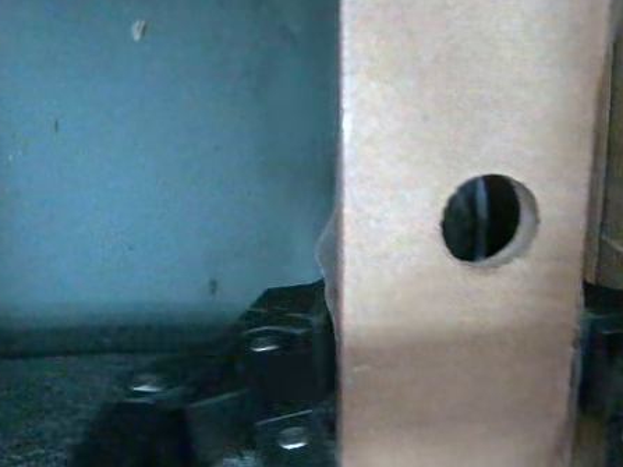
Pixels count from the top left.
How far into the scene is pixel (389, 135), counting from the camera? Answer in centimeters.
11.6 centimeters.
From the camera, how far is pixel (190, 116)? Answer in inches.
10.2 inches.
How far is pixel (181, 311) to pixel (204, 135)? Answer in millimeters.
77 millimeters.
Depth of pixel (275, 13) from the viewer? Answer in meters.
0.250 meters.
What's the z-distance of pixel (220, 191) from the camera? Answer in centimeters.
26.6 centimeters.
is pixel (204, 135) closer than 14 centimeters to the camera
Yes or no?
No.
